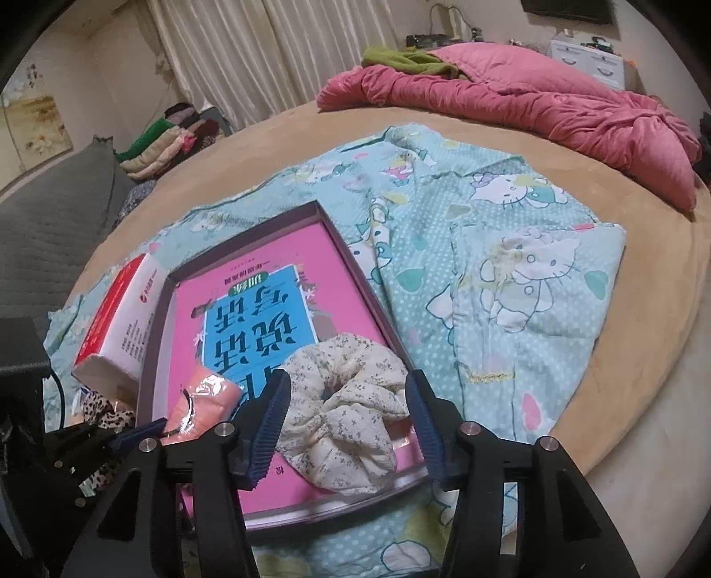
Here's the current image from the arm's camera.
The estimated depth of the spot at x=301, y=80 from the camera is 2006 mm.
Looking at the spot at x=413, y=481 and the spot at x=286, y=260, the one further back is the spot at x=286, y=260.
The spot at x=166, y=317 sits 276 mm from the camera.
